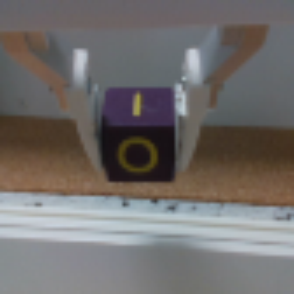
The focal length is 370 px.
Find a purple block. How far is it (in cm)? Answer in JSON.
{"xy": [138, 134], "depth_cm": 18.4}
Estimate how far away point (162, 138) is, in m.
0.186
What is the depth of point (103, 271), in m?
0.227
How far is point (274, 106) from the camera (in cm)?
54.6
